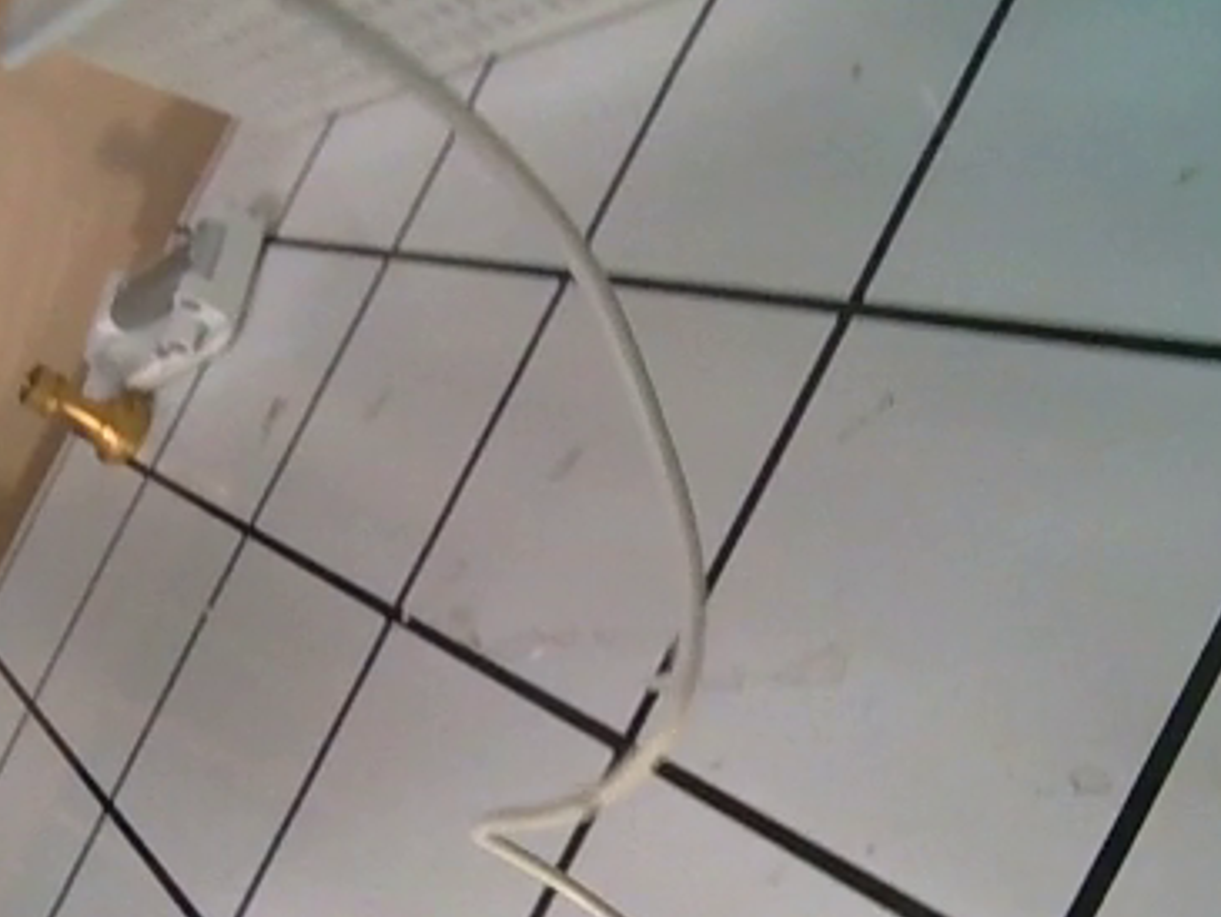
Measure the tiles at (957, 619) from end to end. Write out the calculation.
Physical size ≈ 9.4 cm
Edges: (838, 848), (1096, 353)
Size in pixels = √((1096 - 838)² + (848 - 353)²) = 558 px
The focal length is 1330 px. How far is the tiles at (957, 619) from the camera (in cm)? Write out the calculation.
Distance from the camera = focal length × physical size / size in pixels = 1330 × 9.4 / 558 = 22.4 cm
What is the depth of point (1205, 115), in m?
0.223
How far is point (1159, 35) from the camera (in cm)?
23.6
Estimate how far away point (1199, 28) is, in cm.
23.0
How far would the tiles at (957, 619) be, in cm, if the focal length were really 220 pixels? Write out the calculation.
Distance from the camera = focal length × physical size / size in pixels = 220 × 9.4 / 558 = 3.7 cm
